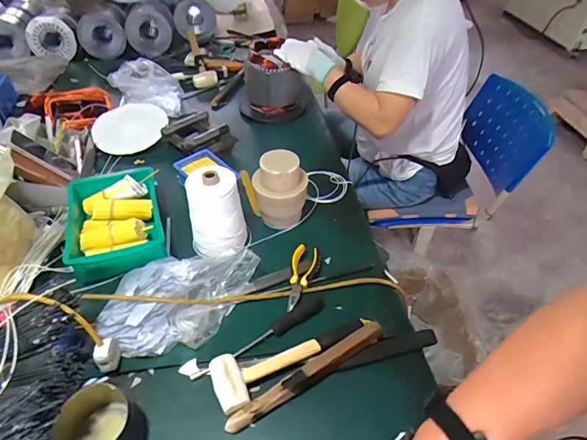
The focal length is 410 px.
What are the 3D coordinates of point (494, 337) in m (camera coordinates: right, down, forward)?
(0.805, 0.470, 1.654)

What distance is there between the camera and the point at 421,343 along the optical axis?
0.708m

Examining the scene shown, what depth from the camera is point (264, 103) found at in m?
1.274

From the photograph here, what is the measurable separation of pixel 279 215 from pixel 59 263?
42.6 centimetres

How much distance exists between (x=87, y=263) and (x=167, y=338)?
0.223 m

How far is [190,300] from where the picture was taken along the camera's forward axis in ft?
2.389

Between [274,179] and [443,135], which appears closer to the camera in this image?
[274,179]

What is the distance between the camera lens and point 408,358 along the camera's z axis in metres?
0.688

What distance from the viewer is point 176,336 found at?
0.679 meters

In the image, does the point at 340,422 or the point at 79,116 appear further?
the point at 79,116

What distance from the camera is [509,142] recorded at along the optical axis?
1.551 m

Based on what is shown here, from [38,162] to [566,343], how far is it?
0.976 meters

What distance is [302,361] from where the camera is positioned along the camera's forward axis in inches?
26.17

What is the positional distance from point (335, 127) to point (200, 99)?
0.620m

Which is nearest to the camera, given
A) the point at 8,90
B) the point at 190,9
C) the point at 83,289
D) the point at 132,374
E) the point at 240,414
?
the point at 240,414

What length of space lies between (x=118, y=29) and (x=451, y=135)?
129.2 centimetres

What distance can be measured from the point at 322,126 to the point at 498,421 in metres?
0.956

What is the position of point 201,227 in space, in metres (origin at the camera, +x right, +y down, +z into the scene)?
(-0.180, 0.015, 0.806)

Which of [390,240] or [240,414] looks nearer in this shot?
[240,414]

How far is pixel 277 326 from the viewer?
0.707m

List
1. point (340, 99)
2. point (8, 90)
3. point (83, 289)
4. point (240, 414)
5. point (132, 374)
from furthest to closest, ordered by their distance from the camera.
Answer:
point (8, 90), point (340, 99), point (83, 289), point (132, 374), point (240, 414)

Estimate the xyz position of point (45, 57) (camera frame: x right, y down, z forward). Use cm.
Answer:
(-93.1, -60.8, 154.9)

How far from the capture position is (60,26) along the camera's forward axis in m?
1.511
